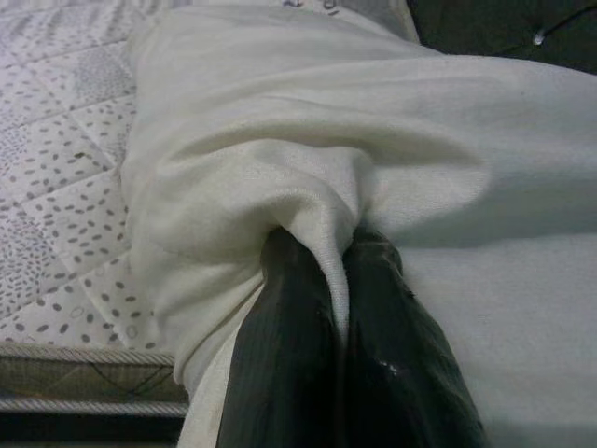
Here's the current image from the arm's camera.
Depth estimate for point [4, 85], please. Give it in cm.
Roughly 45.0 cm from the viewpoint.
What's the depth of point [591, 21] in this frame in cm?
Looks like 37.1 cm.
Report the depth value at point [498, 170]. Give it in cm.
It's 9.1 cm away.
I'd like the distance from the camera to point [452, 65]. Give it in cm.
I'd estimate 11.5 cm.
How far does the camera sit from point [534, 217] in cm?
10.0 cm from the camera.
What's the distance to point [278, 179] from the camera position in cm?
8.2 cm or so.
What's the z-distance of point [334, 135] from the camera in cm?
Point [334, 135] sits about 9.8 cm away.
